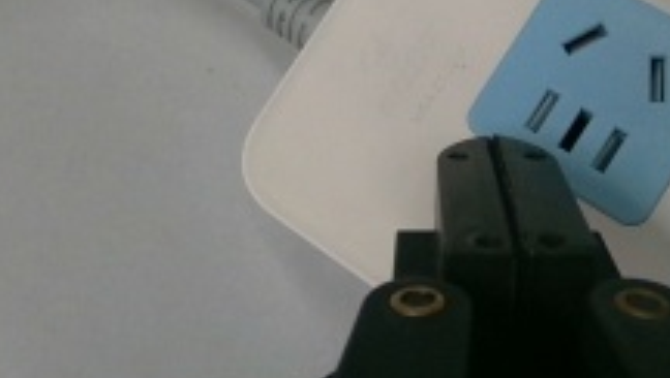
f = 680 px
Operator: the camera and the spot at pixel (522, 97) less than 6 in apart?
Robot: yes
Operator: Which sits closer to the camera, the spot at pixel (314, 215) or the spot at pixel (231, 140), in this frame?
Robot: spot at pixel (314, 215)
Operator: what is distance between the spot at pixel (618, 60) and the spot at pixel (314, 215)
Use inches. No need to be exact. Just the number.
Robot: 2
